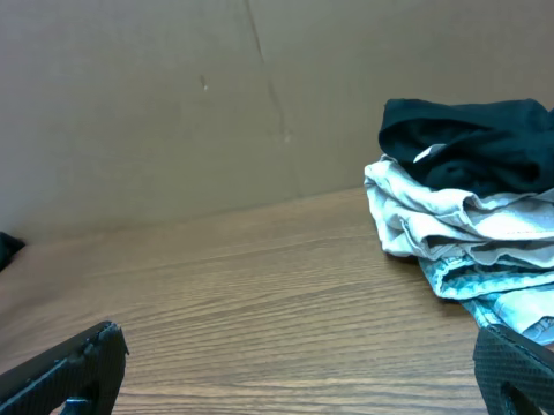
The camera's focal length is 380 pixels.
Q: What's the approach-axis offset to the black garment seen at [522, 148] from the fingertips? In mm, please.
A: 222 mm in the pointing direction.
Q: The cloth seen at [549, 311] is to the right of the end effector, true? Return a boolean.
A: True
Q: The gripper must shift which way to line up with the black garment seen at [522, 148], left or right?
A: Right, no doubt.
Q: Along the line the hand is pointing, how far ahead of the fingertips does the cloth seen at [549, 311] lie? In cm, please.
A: 14.8 cm in the pointing direction.
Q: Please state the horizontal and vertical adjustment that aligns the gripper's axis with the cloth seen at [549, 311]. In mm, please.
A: Go 185 mm to the right and 115 mm down.
